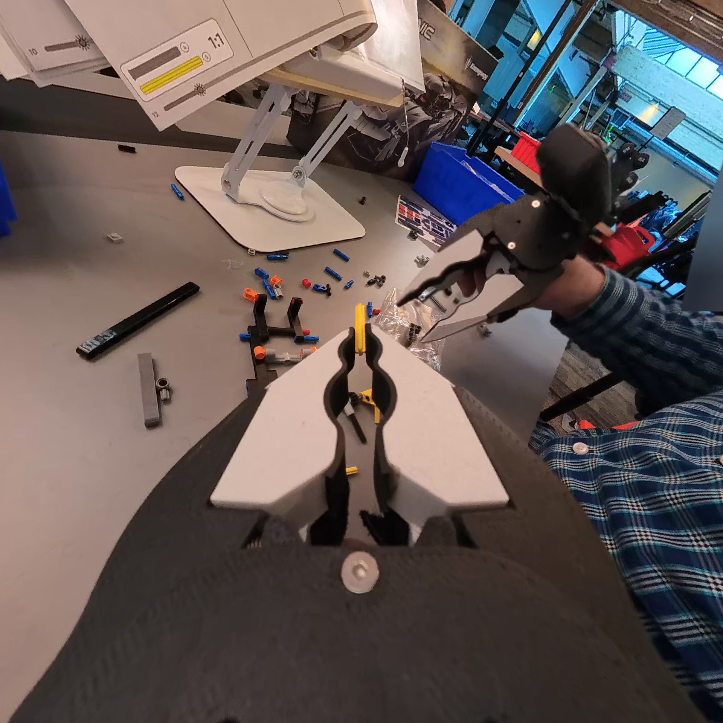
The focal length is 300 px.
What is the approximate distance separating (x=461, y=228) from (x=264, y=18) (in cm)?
20.9

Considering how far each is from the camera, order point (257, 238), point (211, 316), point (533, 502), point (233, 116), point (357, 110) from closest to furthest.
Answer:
point (533, 502) → point (211, 316) → point (257, 238) → point (357, 110) → point (233, 116)

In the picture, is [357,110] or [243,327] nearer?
[243,327]

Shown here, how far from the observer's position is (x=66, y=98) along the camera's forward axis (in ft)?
1.202

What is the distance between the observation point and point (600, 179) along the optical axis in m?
0.201

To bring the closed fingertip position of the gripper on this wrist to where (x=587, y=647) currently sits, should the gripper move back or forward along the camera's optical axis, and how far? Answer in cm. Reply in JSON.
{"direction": "back", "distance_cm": 11.0}

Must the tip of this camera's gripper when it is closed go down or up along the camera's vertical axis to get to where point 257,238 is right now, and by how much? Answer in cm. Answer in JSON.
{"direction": "up", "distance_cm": 12.6}

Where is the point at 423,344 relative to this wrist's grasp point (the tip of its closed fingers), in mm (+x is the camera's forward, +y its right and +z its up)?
(215, 75, 5)

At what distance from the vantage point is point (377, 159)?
2.157ft

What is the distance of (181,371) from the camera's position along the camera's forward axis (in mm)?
222

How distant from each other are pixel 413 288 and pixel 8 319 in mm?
301

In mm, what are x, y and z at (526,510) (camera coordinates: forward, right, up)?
(62, 34, -30)

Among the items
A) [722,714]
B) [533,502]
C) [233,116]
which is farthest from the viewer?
[233,116]

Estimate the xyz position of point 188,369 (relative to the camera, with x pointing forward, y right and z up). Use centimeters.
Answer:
(22.5, -12.9, -0.6)

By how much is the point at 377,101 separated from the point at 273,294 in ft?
0.905

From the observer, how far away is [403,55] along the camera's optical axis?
0.390 m

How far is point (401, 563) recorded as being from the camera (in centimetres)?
5.0

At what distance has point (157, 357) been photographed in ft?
0.726

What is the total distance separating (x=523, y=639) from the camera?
1.66 inches

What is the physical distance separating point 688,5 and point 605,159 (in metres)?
7.941

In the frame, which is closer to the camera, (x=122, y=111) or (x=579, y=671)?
(x=579, y=671)

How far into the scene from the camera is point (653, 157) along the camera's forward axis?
4723mm

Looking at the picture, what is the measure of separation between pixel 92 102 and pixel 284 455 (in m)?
0.566

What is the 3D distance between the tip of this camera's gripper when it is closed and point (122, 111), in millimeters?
509

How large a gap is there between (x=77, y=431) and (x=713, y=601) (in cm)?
35.8

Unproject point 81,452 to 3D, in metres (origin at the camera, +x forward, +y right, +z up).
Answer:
(0.170, -0.157, -0.051)

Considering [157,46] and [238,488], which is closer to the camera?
[238,488]
